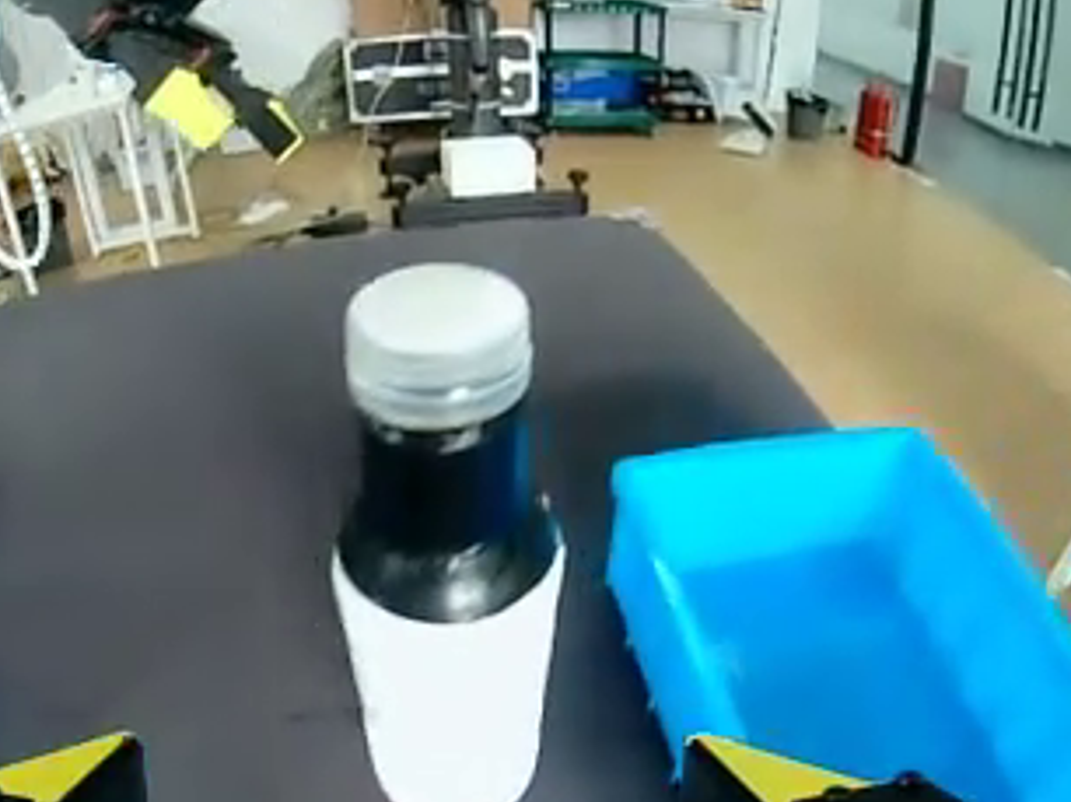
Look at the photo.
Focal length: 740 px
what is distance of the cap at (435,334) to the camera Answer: 14.9 cm
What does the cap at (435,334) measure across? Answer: 3.8 cm
